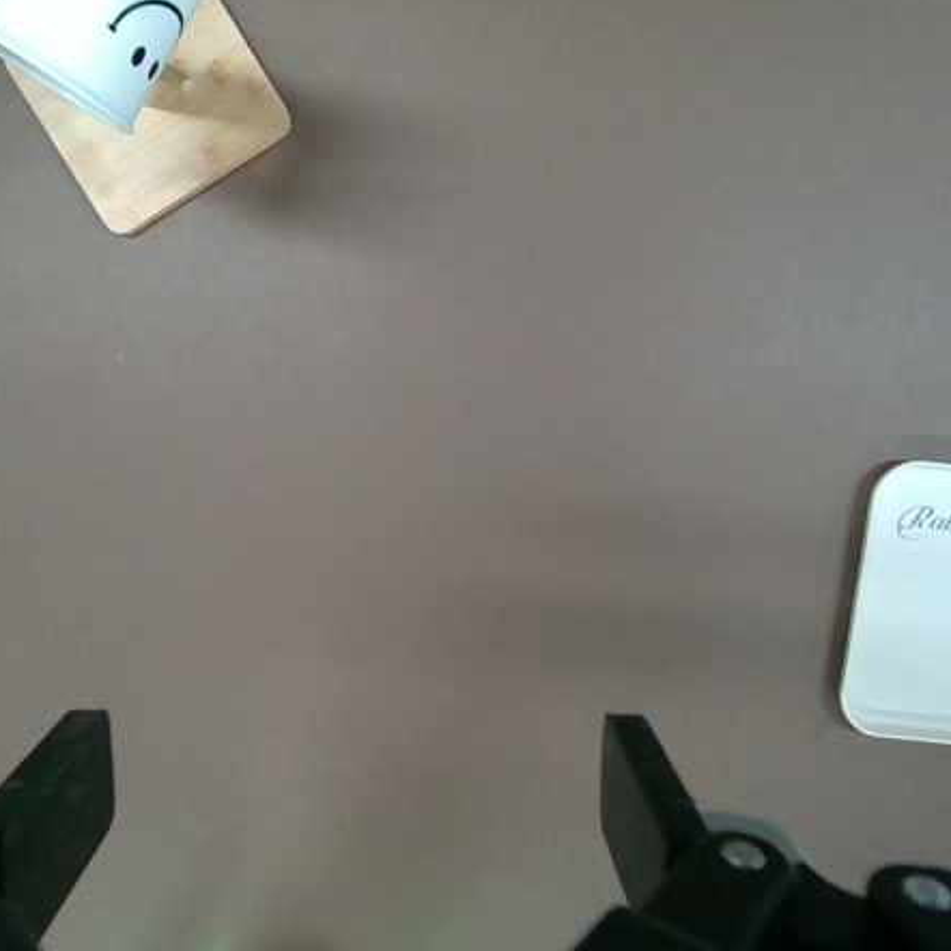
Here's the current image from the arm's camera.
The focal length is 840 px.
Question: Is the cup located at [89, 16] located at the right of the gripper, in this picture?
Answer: No.

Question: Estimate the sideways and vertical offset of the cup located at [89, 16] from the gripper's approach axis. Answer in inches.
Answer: 4.9 inches to the left / 8.8 inches up.

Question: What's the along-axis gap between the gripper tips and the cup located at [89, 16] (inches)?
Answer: About 7.9 inches.

